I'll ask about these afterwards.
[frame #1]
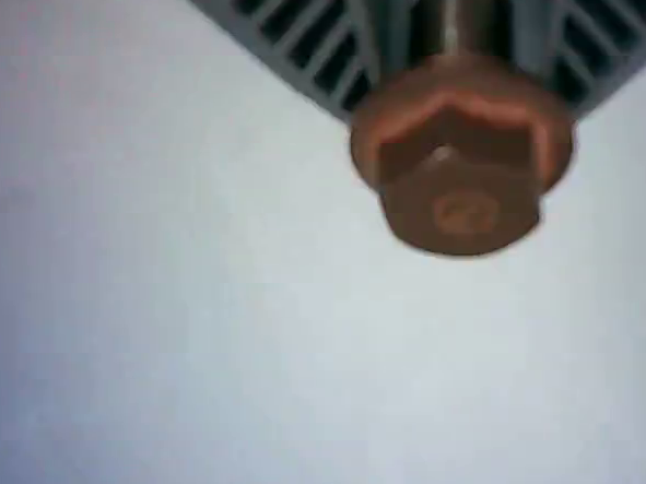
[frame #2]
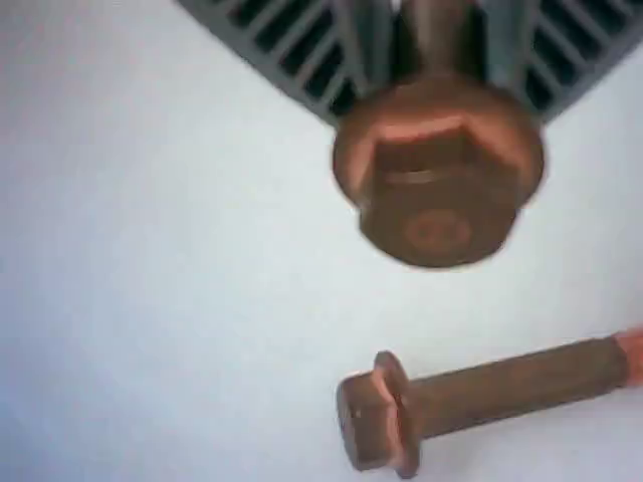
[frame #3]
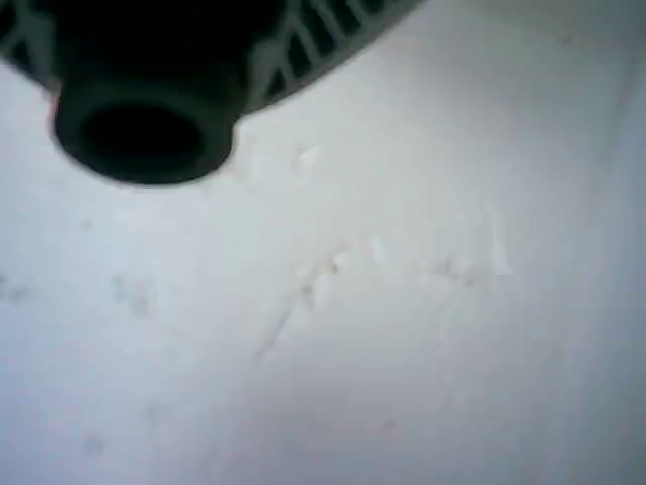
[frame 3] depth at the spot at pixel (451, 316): 236 mm.
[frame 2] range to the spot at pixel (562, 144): 177 mm.
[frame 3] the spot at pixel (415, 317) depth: 235 mm.
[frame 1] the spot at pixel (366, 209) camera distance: 228 mm.
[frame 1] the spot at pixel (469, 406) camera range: 255 mm.
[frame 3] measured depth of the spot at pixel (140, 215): 214 mm.
